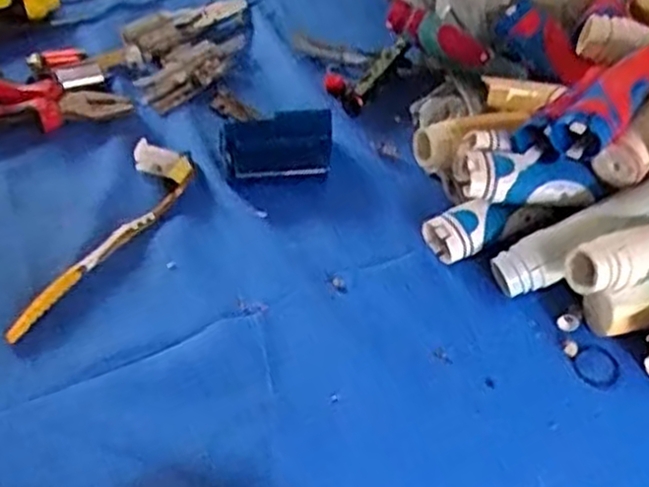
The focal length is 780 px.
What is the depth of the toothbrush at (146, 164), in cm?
51.8
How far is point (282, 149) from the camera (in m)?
0.561
